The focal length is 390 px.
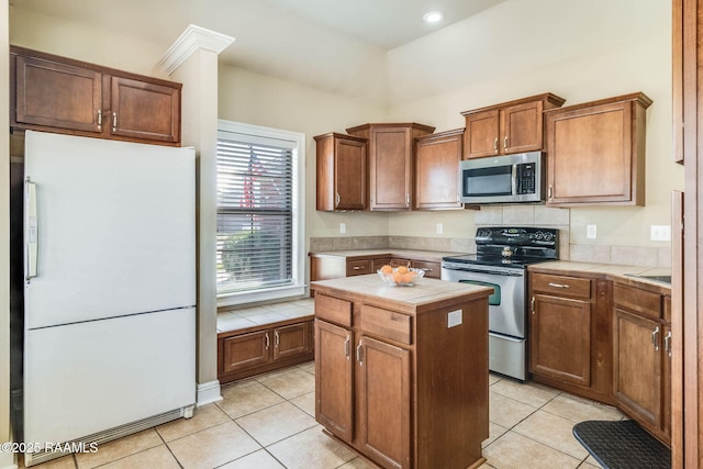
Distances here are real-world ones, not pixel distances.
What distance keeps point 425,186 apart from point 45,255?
3.39m

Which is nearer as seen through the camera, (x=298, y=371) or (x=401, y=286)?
(x=401, y=286)

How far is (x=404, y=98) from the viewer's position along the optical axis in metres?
4.89

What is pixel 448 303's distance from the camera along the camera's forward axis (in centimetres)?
190

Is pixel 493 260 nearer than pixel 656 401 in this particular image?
No

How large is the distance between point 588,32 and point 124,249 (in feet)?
12.9

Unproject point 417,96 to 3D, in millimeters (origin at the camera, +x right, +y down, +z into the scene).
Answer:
(811, -1689, 4766)

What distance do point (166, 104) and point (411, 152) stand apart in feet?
8.30

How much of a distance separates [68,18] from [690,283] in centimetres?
384

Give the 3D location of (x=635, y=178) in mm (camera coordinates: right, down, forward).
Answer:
(2082, -411, 2863)

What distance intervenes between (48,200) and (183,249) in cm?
77

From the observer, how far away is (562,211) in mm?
3549

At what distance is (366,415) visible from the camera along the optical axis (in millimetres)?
2023

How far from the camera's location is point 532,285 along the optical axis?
313 cm

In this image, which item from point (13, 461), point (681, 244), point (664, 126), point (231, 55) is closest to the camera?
point (681, 244)

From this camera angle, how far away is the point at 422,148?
4.34 m

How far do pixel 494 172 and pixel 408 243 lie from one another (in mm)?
1633

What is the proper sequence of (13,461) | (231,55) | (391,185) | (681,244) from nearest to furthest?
(681,244), (13,461), (231,55), (391,185)

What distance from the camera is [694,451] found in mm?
836

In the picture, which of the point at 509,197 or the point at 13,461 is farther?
the point at 509,197

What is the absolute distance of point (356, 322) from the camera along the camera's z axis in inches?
81.9

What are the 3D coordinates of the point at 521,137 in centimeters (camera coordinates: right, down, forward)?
(150, -85, 345)

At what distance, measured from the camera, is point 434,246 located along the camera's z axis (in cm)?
467
